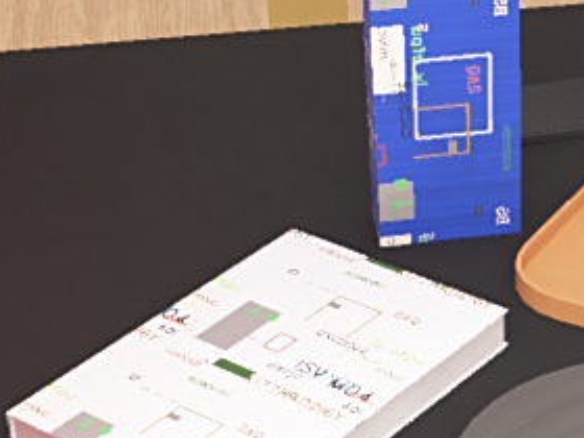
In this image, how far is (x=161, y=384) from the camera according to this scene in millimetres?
1119

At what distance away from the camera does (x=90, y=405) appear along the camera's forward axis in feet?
3.63

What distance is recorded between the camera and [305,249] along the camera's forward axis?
1231mm

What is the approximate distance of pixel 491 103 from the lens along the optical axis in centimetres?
123.2

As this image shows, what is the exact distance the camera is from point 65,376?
1.13 metres

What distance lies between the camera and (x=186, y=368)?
113.1 centimetres

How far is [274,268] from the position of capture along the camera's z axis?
47.82 inches

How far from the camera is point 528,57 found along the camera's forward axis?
4.877 feet
